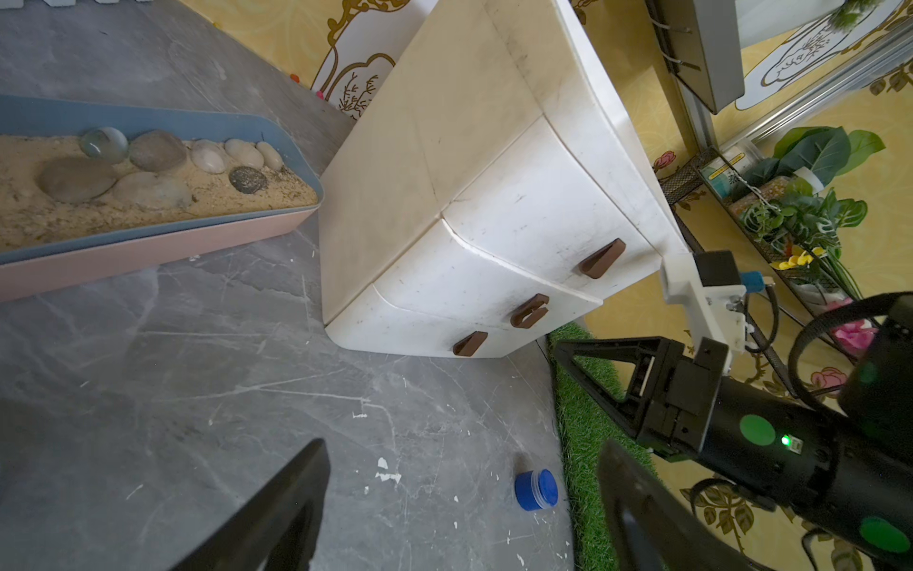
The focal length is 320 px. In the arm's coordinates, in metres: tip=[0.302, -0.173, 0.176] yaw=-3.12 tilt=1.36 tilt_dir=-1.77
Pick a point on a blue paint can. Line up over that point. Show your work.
Blue paint can: at (534, 484)
Going straight down, the gripper lands at: (245, 535)
Offset right in the image: about 0.248 m
Offset up in the image: about 0.062 m
Image right, in the arm's axes = (cos(yaw), sin(yaw)) = (cos(-3.12), sin(-3.12)) = (-1.000, -0.022)
Image up, in the arm's axes = (-sin(yaw), cos(yaw)) = (0.022, -1.000)
Move = offset right * image right + offset up * image up = 0.248 * (-1.000, -0.022) + 0.062 * (0.022, -1.000) = (-0.247, -0.067) m
Target = tip + move = (0.302, -0.173) + (-0.247, -0.067) = (0.055, -0.240) m
Distance to move = sqrt((-0.247)^2 + (-0.067)^2) = 0.256 m
Lined up already (within 0.02 m)? 0.256 >= 0.02, so no
